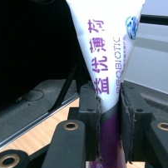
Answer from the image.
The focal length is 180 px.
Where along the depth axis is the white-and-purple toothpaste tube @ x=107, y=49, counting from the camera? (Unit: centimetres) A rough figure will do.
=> 9 centimetres
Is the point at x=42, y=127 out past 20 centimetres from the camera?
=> Yes
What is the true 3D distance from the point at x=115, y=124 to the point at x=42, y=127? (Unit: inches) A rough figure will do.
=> 15 inches
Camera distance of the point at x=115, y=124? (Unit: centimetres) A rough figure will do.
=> 9 centimetres
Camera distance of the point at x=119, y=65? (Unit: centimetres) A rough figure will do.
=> 9 centimetres
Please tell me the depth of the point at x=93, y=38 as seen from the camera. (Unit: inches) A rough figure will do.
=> 3 inches
